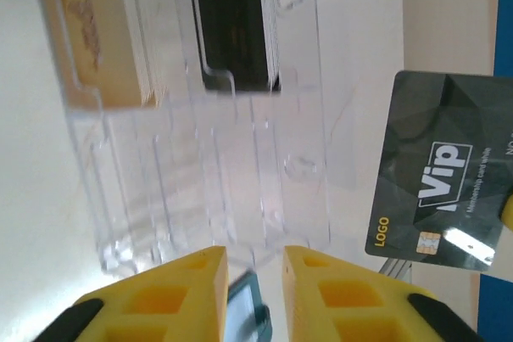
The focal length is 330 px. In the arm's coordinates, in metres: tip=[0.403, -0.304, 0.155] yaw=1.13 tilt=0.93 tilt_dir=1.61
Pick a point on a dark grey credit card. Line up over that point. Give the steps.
Dark grey credit card: pixel (448, 173)
Where the gripper would land: (63, 191)
Error right in the picture: about 0.095 m
Error up in the picture: about 0.014 m
Picture right, in the arm's axes = (cos(yaw), sin(yaw)) = (cos(1.13), sin(1.13)) = (0.427, 0.904)
Picture up, in the arm's axes = (-sin(yaw), cos(yaw)) = (-0.904, 0.427)
Move = error right * picture right + error up * picture up = 0.095 * (0.427, 0.904) + 0.014 * (-0.904, 0.427) = (0.028, 0.092) m
Target = tip + move = (0.403, -0.304) + (0.028, 0.092) = (0.431, -0.212) m
Length of the move = sqrt(0.028^2 + 0.092^2) = 0.096 m
Lined up before the move (within 0.02 m)? 0.096 >= 0.02, so no
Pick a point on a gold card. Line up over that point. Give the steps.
Gold card: pixel (92, 29)
Where the gripper would land: (63, 191)
Error right in the picture: about 0.005 m
Error up in the picture: about 0.083 m
Picture right, in the arm's axes = (cos(yaw), sin(yaw)) = (cos(1.13), sin(1.13)) = (0.427, 0.904)
Picture up, in the arm's axes = (-sin(yaw), cos(yaw)) = (-0.904, 0.427)
Move = error right * picture right + error up * picture up = 0.005 * (0.427, 0.904) + 0.083 * (-0.904, 0.427) = (-0.073, 0.040) m
Target = tip + move = (0.403, -0.304) + (-0.073, 0.040) = (0.330, -0.264) m
Length of the move = sqrt((-0.073)^2 + 0.040^2) = 0.083 m
Lined up before the move (within 0.02 m)? 0.083 >= 0.02, so no
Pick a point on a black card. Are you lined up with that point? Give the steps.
Black card: pixel (233, 11)
Where the gripper would land: (63, 191)
Error right in the picture: about 0.051 m
Error up in the picture: about 0.091 m
Picture right, in the arm's axes = (cos(yaw), sin(yaw)) = (cos(1.13), sin(1.13)) = (0.427, 0.904)
Picture up, in the arm's axes = (-sin(yaw), cos(yaw)) = (-0.904, 0.427)
Move = error right * picture right + error up * picture up = 0.051 * (0.427, 0.904) + 0.091 * (-0.904, 0.427) = (-0.060, 0.085) m
Target = tip + move = (0.403, -0.304) + (-0.060, 0.085) = (0.343, -0.219) m
Length of the move = sqrt((-0.060)^2 + 0.085^2) = 0.104 m
Lined up (within 0.02 m)? 0.104 >= 0.02, so no
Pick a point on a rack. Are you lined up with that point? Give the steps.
Rack: pixel (225, 147)
Where the gripper would land: (63, 191)
Error right in the picture: about 0.124 m
Error up in the picture: about 0.013 m
Picture right, in the arm's axes = (cos(yaw), sin(yaw)) = (cos(1.13), sin(1.13)) = (0.427, 0.904)
Picture up, in the arm's axes = (-sin(yaw), cos(yaw)) = (-0.904, 0.427)
Move = error right * picture right + error up * picture up = 0.124 * (0.427, 0.904) + 0.013 * (-0.904, 0.427) = (0.041, 0.118) m
Target = tip + move = (0.403, -0.304) + (0.041, 0.118) = (0.444, -0.186) m
Length of the move = sqrt(0.041^2 + 0.118^2) = 0.125 m
Lined up (within 0.02 m)? 0.125 >= 0.02, so no
